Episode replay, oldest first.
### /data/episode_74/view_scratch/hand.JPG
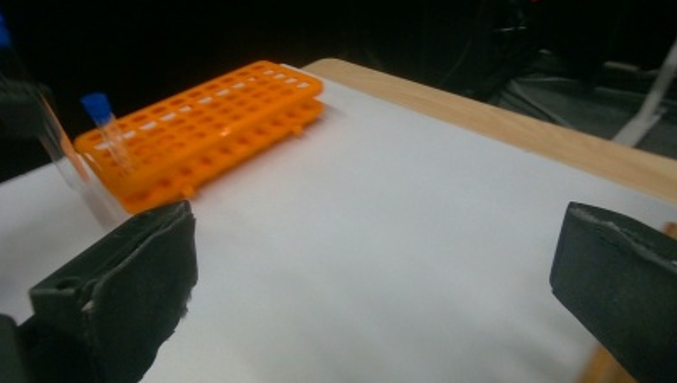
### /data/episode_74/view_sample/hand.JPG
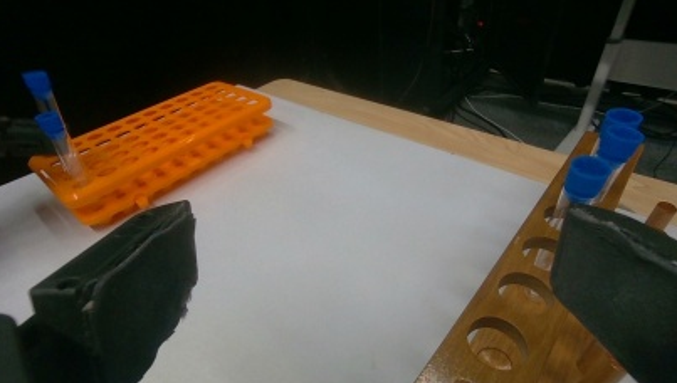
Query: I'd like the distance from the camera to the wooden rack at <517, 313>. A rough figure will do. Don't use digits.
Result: Six inches.
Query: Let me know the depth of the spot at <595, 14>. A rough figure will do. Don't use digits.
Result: Sixty-two inches.
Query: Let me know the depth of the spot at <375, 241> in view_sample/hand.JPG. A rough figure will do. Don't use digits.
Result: Twelve inches.
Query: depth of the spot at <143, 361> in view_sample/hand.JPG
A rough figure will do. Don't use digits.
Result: Three inches.
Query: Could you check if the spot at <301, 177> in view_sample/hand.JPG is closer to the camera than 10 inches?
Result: No.
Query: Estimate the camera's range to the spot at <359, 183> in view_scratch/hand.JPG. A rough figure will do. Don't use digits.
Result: Fourteen inches.
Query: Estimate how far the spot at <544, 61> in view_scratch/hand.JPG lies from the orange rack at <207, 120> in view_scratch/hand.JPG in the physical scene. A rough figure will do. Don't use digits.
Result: Seventy-eight inches.
